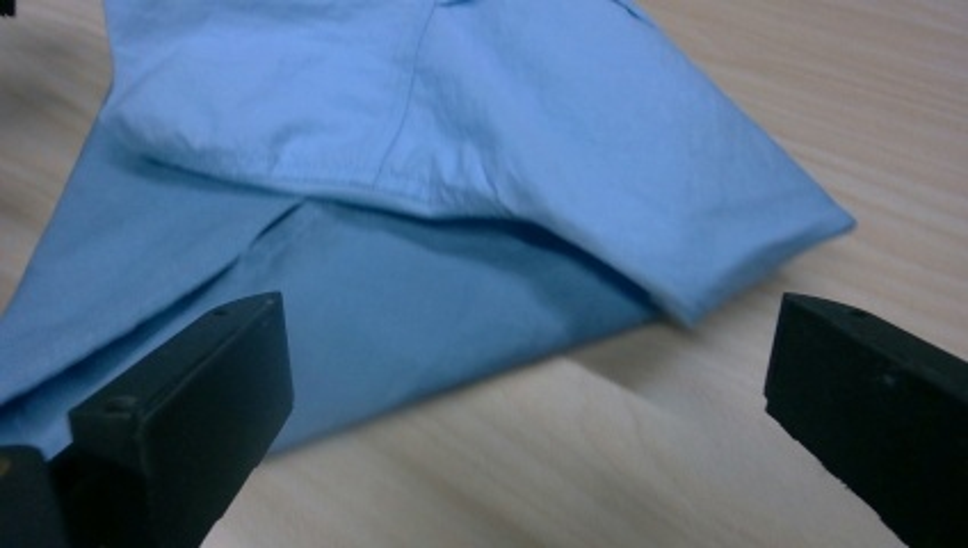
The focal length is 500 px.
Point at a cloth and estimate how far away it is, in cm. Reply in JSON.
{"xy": [471, 167], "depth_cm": 16.3}
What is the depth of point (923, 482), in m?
0.06
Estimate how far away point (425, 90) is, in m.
0.18
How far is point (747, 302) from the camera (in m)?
0.15
